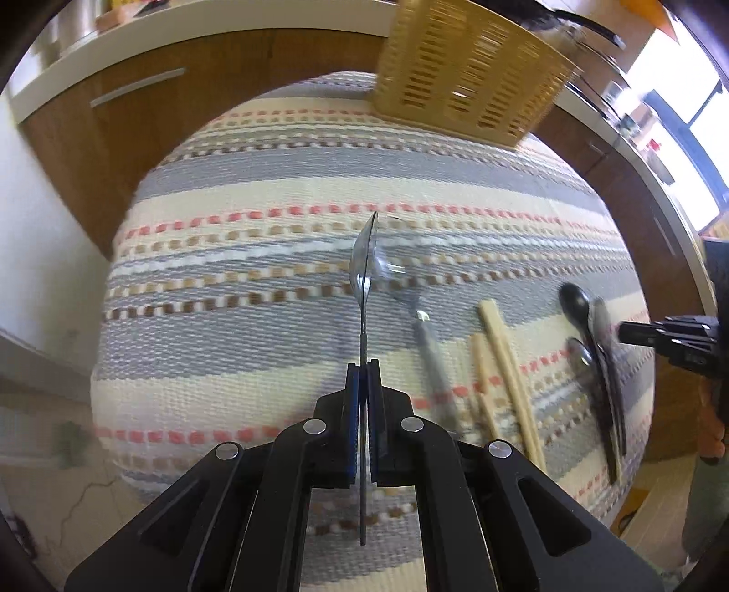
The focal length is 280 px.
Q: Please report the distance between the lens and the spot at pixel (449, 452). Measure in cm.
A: 6.4
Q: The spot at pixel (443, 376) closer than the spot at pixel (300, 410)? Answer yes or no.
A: no
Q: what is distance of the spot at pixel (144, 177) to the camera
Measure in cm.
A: 15.5
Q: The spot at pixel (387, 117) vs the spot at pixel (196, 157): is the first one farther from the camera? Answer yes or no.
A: yes
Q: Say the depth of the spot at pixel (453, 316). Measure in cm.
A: 16.3
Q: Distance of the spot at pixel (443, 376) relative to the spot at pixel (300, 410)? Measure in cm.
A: 7.8
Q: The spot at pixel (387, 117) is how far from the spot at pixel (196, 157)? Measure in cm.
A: 17.4
